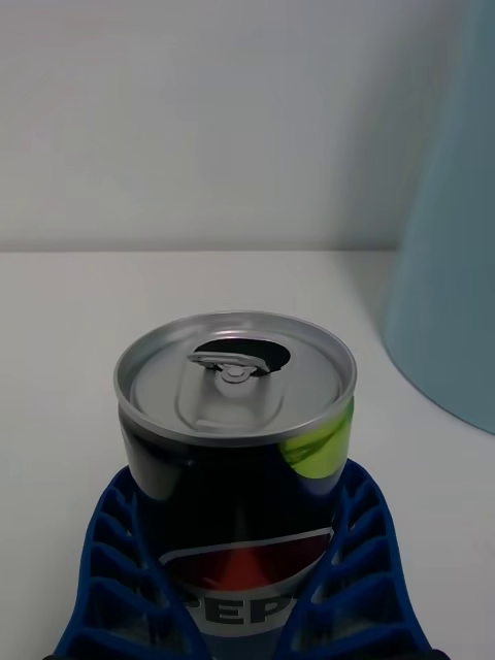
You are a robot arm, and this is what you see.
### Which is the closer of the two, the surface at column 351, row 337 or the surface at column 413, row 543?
surface at column 413, row 543

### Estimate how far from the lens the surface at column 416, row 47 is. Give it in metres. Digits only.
0.231

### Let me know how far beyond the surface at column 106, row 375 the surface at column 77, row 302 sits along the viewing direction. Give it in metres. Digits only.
0.049

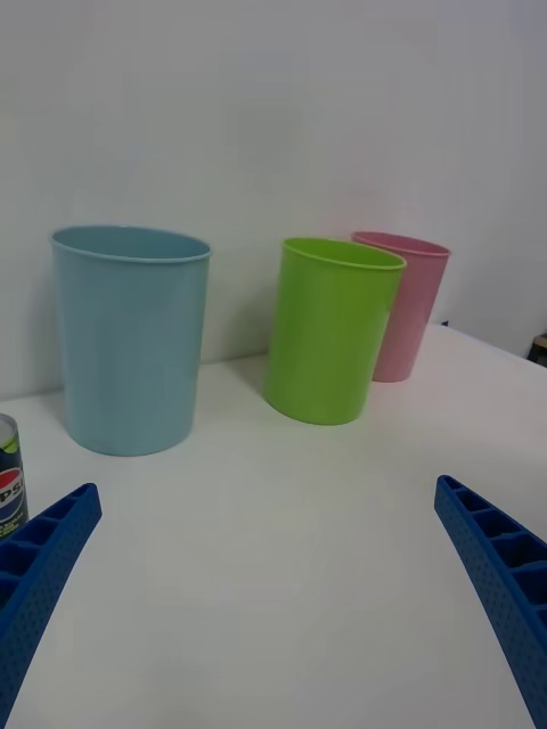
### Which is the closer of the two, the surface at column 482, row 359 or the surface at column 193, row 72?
surface at column 193, row 72

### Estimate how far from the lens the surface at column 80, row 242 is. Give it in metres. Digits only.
0.489

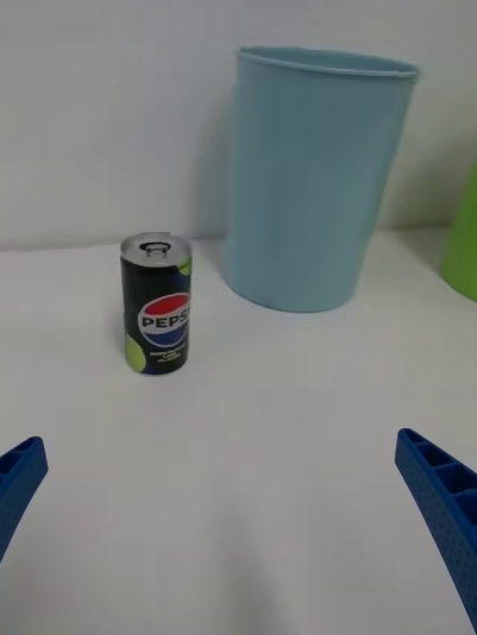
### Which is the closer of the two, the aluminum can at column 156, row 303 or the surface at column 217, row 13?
aluminum can at column 156, row 303

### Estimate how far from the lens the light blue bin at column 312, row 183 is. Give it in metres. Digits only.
0.396

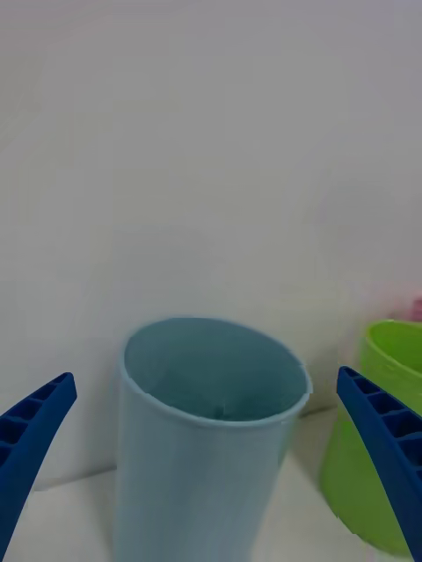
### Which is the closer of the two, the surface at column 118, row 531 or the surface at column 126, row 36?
surface at column 126, row 36

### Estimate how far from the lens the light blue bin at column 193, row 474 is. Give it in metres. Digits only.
0.247

